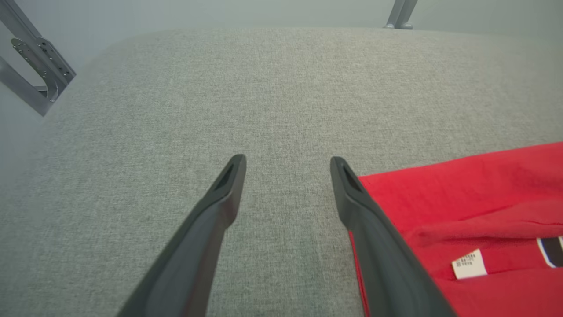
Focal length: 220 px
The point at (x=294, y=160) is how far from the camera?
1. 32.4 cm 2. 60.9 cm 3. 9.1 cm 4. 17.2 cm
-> 4
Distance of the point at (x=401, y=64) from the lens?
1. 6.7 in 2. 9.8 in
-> 2
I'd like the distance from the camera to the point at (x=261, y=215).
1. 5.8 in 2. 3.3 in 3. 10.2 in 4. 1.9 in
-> 1
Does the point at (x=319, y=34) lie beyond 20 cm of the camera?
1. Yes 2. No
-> 1
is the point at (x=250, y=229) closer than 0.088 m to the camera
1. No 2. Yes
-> 1
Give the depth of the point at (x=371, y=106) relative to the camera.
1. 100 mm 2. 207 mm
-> 2
